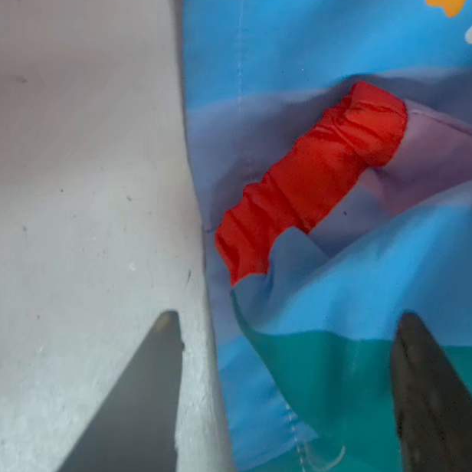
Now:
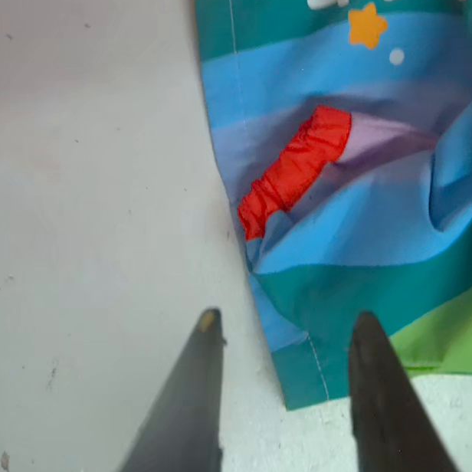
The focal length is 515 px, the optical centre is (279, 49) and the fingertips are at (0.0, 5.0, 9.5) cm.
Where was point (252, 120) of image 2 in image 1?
[252, 99]
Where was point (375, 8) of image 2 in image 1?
out of view
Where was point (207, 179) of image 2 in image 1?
[167, 179]
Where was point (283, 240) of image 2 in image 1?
[315, 283]
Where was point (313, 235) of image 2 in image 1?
[374, 281]
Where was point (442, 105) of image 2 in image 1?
out of view
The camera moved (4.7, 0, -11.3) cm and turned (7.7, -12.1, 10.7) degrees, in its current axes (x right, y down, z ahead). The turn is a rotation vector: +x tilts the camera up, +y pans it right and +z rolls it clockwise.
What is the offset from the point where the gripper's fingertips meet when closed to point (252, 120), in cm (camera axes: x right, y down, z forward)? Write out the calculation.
Match in image 1: (252, 99)
Lens distortion: small
With the camera's turn undone = (252, 99) rotated by (-7.7, 12.1, -10.7) degrees = (378, 165)
Disparity in x = 378 - 252 = 126 px
Pixels from centre = 378 - 279 = 99 px
Depth = (focal length · move right - pixels from centre · move ahead) / disparity = (515 · 4.7 - 99 · (-11.3)) / 126 = (2420.5 - (-1118.7)) / 126 = 3539.2 / 126 = 28.1 cm
Right of the camera ≈ -1.5 cm
Down from the camera ≈ 3.6 cm
Offset = (right, down, depth) - fingertips = (-1.5, 3.6, 28.1) - (0.0, 5.0, 9.5) = (-1.5, -1.4, 18.6) cm
Would closing now pinch that exact spot? no
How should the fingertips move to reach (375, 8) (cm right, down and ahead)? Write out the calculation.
Match in image 1: out of view, so can't triangulate
Depth by eye ≈ 28.8 cm
Right of the camera ≈ 5.4 cm
Down from the camera ≈ -2.1 cm
Offset = (right, down, depth) - fingertips = (5.4, -2.1, 28.8) - (0.0, 5.0, 9.5) = (5.4, -7.1, 19.3) cm
Would closing now pinch that exact spot? no
